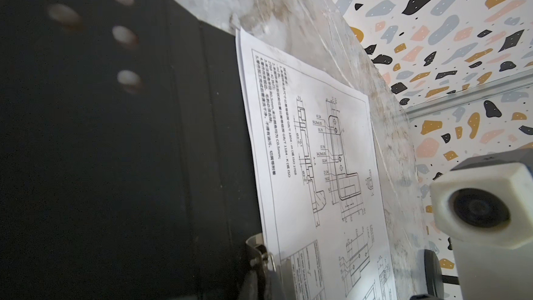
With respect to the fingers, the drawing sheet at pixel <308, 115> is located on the right.
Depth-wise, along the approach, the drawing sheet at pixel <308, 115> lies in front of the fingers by 9.6 cm.
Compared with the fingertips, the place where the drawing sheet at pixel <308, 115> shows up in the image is higher.
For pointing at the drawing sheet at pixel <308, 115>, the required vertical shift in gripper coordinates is up.
